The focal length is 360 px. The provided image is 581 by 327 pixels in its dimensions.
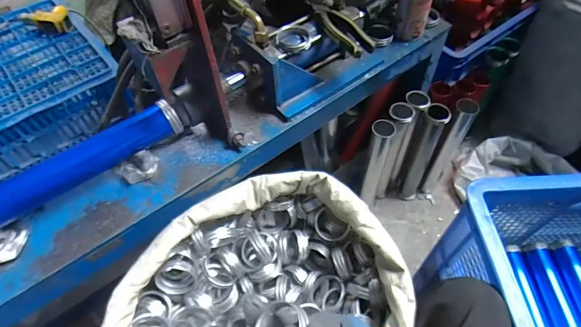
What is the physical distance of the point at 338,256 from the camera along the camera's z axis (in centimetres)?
55.4

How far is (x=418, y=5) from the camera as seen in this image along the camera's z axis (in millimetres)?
697

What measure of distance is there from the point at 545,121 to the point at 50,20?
1436 millimetres

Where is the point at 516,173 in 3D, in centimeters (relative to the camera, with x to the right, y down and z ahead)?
(73.5, 3.3, 112.5)

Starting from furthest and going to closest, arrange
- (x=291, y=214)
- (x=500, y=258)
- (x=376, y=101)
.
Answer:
(x=376, y=101)
(x=291, y=214)
(x=500, y=258)

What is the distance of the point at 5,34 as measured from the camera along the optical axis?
3.276ft

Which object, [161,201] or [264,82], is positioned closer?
[161,201]

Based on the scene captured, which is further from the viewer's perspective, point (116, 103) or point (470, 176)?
point (470, 176)

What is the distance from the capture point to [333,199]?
543mm

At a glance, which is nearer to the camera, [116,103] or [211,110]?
[211,110]

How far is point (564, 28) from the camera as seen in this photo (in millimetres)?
938

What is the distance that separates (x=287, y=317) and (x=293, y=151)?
67.9 cm

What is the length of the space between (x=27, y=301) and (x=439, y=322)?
55.7cm

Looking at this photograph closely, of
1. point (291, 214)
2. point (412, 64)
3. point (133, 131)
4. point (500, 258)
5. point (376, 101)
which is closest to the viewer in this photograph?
point (500, 258)

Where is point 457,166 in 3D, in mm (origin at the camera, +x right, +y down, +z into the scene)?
(535, 11, 1117)

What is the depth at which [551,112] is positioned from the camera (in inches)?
41.17

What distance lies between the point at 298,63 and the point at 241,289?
15.65 inches

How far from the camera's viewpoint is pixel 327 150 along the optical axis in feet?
3.306

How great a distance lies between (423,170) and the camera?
1.004m

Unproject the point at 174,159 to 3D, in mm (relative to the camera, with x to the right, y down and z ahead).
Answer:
(-189, -5, 590)

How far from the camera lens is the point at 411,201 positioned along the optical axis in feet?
3.572

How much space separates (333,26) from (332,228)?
34.4 centimetres

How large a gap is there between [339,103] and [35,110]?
70.1 centimetres
